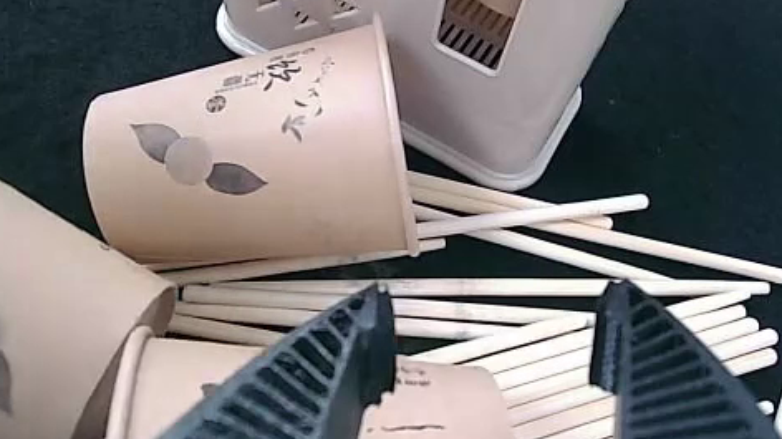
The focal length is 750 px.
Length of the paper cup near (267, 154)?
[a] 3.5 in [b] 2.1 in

[a] 3.5 in

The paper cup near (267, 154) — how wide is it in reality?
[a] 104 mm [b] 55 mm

[b] 55 mm

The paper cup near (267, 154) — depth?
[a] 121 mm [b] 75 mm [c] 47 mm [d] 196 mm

[d] 196 mm

